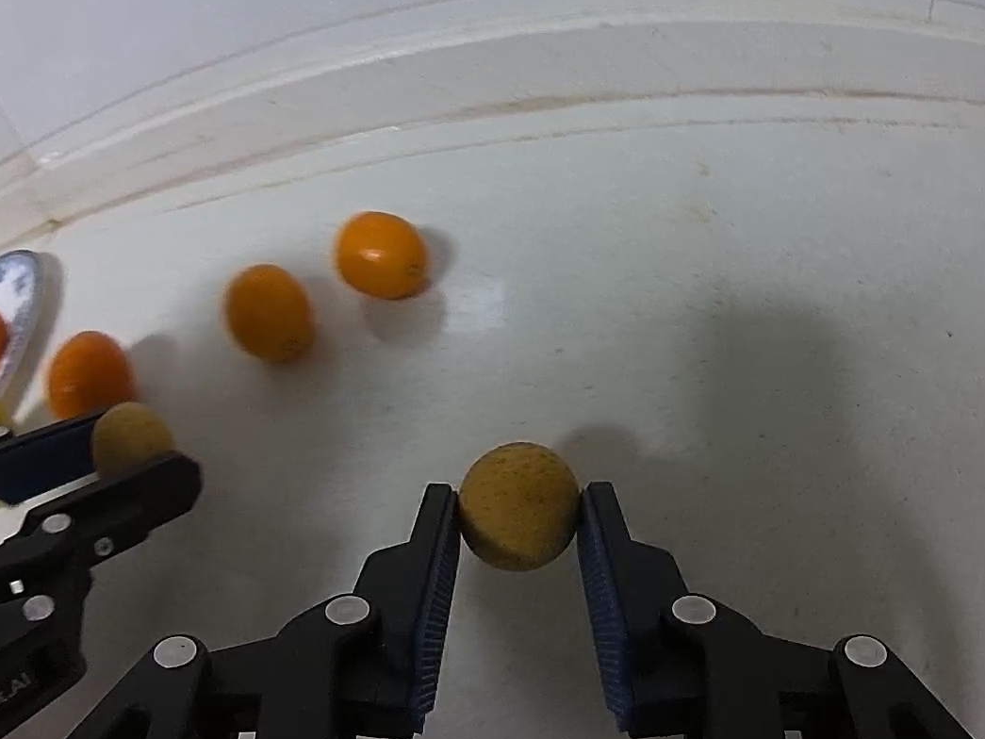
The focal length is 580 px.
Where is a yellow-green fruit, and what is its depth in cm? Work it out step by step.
Pixel: (517, 501)
Edges: (519, 443), (519, 570)
Apparent size = 570 − 443 = 127 px
Real size ≈ 2.6 cm
Distance = focal length × real size ÷ apparent size = 580 × 2.6 ÷ 127 = 11.9 cm
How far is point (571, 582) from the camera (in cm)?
14.0
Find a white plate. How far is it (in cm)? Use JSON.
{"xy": [19, 293], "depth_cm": 25.4}
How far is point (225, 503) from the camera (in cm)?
16.6
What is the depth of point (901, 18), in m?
0.229
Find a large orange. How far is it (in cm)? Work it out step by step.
Pixel: (380, 251)
Edges: (377, 297), (386, 213)
Apparent size = √((386 − 377)² + (297 − 213)²) = 84 px
Real size ≈ 2.9 cm
Distance = focal length × real size ÷ apparent size = 580 × 2.9 ÷ 84 = 20.0 cm
